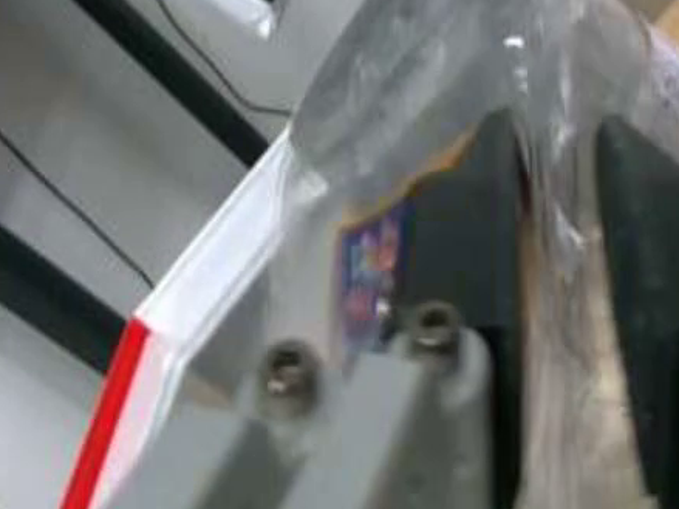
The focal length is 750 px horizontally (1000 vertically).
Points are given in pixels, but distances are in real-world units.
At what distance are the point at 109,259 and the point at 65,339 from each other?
0.138m

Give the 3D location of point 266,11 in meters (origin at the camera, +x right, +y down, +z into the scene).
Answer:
(-0.081, -0.208, 0.871)

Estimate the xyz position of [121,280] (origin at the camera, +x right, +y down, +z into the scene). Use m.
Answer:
(-0.278, 0.022, 1.073)

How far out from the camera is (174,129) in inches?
52.68

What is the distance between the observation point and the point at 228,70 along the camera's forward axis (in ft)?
5.342

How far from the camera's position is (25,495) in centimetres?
92.0

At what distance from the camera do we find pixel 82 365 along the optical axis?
3.376 ft

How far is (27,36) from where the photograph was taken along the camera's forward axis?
1.146 metres

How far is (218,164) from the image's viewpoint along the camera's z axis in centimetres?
139.0

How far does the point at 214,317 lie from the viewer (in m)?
0.368

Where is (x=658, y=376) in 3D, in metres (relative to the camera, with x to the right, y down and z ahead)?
(0.040, 0.012, 0.090)

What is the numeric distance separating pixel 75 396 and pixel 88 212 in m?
0.184

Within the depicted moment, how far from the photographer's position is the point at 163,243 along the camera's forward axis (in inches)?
46.24

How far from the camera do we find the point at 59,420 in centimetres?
98.4
